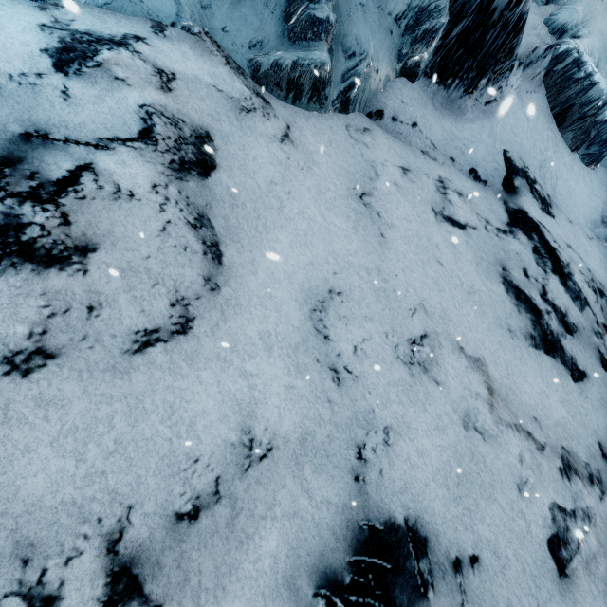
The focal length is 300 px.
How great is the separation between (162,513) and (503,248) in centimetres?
803

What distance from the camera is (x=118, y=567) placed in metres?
2.18

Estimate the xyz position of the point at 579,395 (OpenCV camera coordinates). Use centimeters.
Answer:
(570, 191, 626)

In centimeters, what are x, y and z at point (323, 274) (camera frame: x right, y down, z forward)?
(29, -42, 438)

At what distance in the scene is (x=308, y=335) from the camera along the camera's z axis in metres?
3.79

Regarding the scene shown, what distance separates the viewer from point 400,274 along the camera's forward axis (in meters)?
5.17

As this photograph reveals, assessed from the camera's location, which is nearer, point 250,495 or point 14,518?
point 14,518

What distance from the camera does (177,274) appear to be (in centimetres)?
322

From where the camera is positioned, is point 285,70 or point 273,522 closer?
point 273,522

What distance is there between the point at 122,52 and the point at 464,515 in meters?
7.31

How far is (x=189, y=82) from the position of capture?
178 inches

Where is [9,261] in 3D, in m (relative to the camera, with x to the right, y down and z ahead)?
(-2.42, -0.35, 2.50)

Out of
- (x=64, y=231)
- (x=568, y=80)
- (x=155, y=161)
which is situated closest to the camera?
(x=64, y=231)

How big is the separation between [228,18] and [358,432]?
23.2 ft

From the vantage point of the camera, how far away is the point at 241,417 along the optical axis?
302 centimetres

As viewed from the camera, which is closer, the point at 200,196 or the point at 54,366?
the point at 54,366

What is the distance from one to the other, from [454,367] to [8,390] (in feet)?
16.8

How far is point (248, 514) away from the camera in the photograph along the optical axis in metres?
2.75

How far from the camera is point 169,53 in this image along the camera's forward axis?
15.0ft

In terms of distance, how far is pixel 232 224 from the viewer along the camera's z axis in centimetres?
394

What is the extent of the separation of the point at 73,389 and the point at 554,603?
18.5 ft

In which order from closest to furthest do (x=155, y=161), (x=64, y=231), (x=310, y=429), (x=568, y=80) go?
(x=64, y=231)
(x=310, y=429)
(x=155, y=161)
(x=568, y=80)

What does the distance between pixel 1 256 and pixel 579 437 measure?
8678 millimetres
